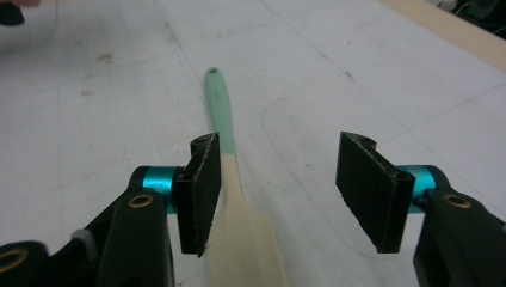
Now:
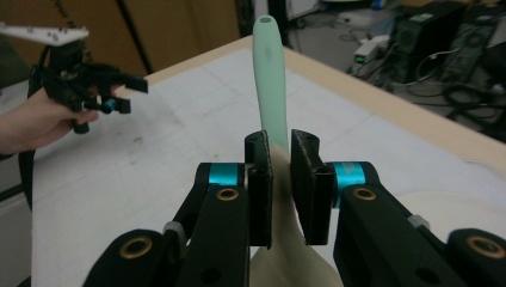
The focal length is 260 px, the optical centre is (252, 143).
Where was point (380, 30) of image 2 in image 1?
out of view
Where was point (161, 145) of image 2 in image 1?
[139, 71]
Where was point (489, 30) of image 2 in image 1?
out of view
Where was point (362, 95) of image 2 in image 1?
[487, 44]
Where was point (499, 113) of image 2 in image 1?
out of view
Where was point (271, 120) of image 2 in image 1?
moved
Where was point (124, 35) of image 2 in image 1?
out of view
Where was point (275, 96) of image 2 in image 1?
moved
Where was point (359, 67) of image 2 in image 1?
hidden
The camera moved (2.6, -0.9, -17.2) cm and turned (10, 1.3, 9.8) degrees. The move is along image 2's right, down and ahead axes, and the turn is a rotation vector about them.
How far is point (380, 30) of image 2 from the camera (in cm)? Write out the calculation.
In image 1: out of view, so can't triangulate
Depth ≈ 210.6 cm
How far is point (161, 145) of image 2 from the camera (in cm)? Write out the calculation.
In image 1: (139, 71)
Lens distortion: small
With the camera's turn undone = (139, 71) rotated by (-10, -1.3, -9.8) degrees = (128, 138)
Parallax in x = 128 − 161 = -33 px
Pixels from centre = 128 − 252 = -124 px
Depth = (focal length × move right − pixels from centre × move ahead) / parallax = (260 × 2.6 − (-124) × (-17.2)) / (-33) = (676 − 2132.8) / (-33) = -1456.8 / (-33) = 44.1 cm
